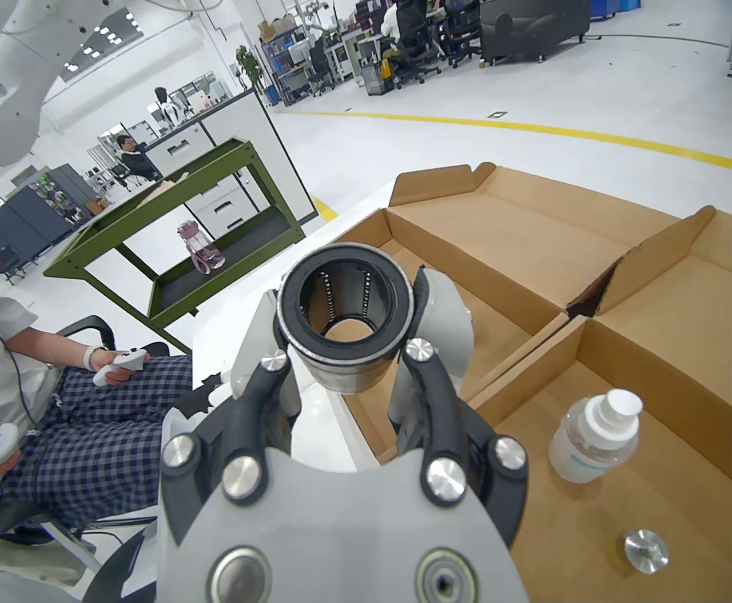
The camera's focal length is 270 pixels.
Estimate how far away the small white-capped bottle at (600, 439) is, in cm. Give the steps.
Actual size ≈ 4.2 cm
Edge pixels: (576, 401), (617, 465)
Size in pixels = √((617 − 576)² + (465 − 401)²) = 76 px
Distance from the camera = focal length × actual size ÷ size in pixels = 270 × 4.2 ÷ 76 = 14.9 cm
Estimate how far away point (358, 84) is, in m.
5.177
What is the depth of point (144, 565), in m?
0.507
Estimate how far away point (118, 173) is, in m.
5.219
